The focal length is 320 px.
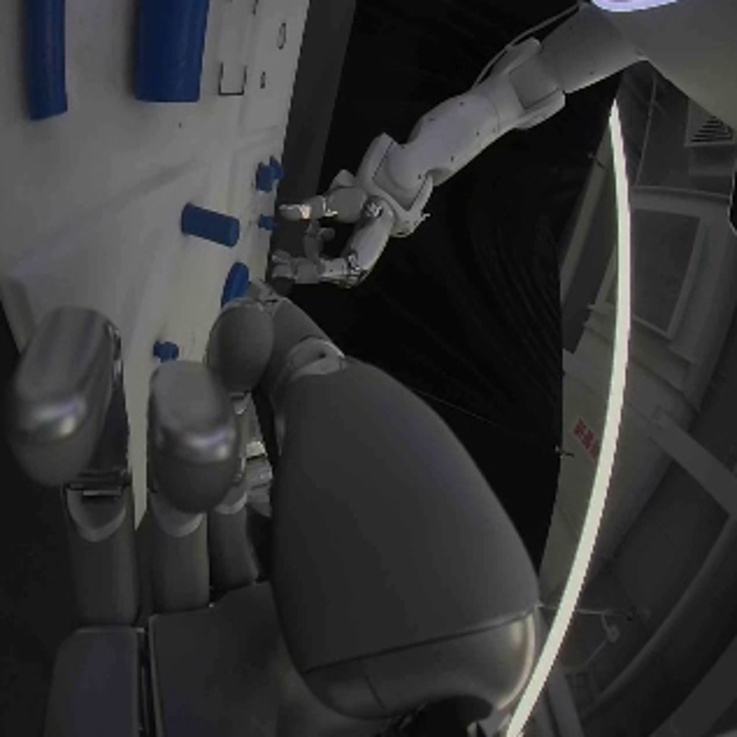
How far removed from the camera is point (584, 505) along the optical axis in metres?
2.309

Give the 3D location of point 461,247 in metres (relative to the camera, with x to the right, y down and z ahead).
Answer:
(0.377, -0.383, 1.210)

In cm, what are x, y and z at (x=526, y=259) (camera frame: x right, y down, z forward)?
(76.7, -41.9, 140.5)

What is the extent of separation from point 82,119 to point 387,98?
3.829ft

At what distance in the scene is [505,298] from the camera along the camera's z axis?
1275 mm

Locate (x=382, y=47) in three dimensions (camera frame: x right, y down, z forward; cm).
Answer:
(10.4, -102.3, 102.7)

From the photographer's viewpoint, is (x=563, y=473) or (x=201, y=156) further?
(x=563, y=473)

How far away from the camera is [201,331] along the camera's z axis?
264 mm

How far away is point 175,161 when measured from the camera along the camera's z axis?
154 millimetres

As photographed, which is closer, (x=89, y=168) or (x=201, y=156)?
(x=89, y=168)

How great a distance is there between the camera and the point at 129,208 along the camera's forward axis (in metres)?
0.115

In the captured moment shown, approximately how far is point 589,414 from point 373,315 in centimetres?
266.5

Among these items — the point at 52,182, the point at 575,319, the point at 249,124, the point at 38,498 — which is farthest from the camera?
the point at 575,319

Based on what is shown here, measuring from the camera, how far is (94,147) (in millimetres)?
88

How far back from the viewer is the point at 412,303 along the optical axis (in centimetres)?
111.7

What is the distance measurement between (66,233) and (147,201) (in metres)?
0.051

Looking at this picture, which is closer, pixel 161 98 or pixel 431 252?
pixel 161 98

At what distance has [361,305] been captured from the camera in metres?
1.079

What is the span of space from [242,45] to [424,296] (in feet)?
3.324

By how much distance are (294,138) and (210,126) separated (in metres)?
0.262

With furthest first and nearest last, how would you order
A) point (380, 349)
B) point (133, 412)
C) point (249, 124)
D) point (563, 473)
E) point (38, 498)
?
point (563, 473)
point (380, 349)
point (249, 124)
point (133, 412)
point (38, 498)

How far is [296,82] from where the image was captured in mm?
336

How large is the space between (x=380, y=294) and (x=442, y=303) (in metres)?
0.239
